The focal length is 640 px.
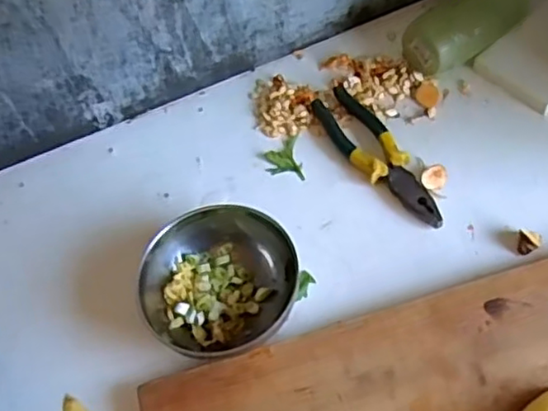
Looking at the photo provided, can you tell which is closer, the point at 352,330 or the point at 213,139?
the point at 352,330

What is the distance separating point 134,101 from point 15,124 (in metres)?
0.127

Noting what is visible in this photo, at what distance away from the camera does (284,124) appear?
716mm

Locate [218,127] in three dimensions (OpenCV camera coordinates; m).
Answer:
(-0.063, -0.088, 0.732)

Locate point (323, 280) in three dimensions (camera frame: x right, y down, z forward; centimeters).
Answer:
(4.8, 7.2, 61.4)

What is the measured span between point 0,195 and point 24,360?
20.0 cm

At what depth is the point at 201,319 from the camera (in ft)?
1.928

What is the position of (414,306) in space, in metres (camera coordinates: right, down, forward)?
(0.127, 0.091, 0.569)

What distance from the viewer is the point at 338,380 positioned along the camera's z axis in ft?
1.777

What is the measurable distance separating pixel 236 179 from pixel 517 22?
1.227 ft

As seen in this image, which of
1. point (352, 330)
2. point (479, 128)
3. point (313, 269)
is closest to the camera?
point (352, 330)

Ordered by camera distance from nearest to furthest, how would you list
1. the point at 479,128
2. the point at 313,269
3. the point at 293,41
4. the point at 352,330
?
the point at 352,330, the point at 313,269, the point at 479,128, the point at 293,41

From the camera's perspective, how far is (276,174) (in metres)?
0.687

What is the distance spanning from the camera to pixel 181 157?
717 mm

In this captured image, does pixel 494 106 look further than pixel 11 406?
Yes

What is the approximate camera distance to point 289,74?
2.480ft

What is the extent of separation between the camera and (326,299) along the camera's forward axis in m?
0.604

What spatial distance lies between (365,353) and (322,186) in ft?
0.628

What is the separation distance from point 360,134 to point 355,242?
0.132m

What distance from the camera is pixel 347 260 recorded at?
622 mm

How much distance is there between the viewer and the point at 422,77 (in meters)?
0.717

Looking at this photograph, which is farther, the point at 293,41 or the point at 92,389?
the point at 293,41

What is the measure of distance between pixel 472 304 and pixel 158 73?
41.3 cm
